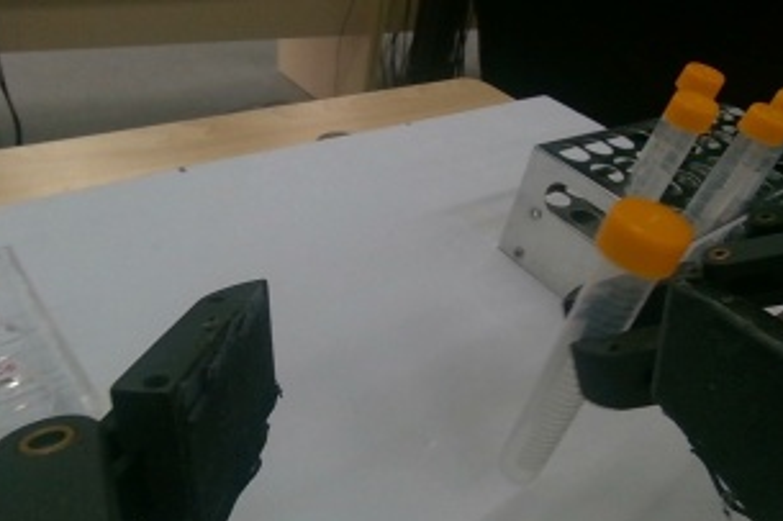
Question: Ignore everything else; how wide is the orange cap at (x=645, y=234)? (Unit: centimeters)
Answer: To fit around the orange cap at (x=645, y=234), the fingers should spread 2.0cm.

